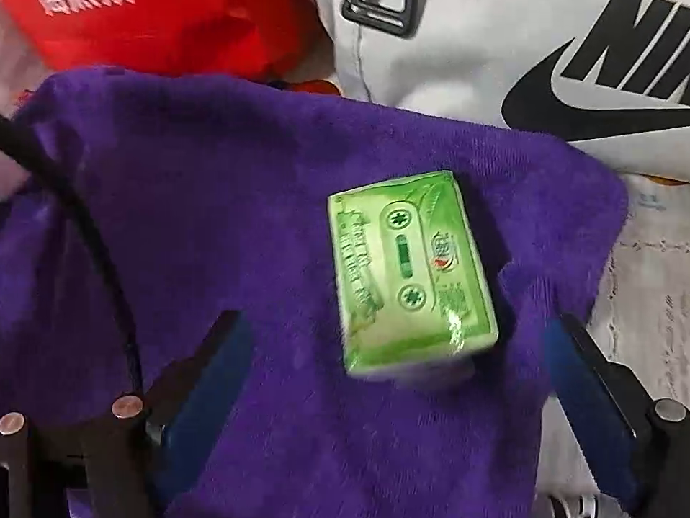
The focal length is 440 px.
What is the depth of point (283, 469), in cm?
14.6
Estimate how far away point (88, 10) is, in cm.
19.5
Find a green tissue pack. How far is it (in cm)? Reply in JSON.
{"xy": [415, 303], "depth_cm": 15.2}
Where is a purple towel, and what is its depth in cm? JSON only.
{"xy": [347, 511], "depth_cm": 13.6}
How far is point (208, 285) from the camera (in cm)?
18.7
